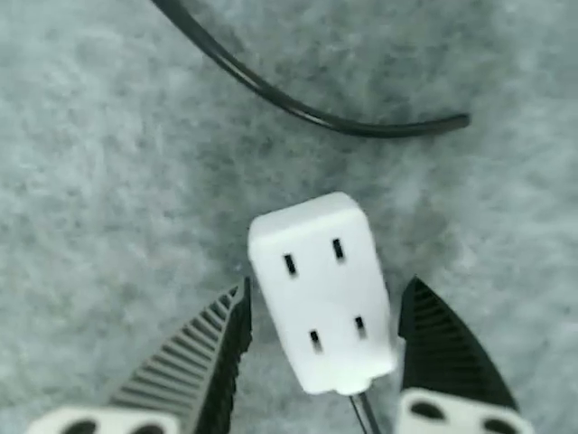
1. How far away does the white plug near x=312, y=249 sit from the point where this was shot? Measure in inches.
Somewhere near 3.8 inches.
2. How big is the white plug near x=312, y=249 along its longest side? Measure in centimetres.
5.3 centimetres.
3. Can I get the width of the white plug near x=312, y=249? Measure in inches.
Around 1.1 inches, I'd say.
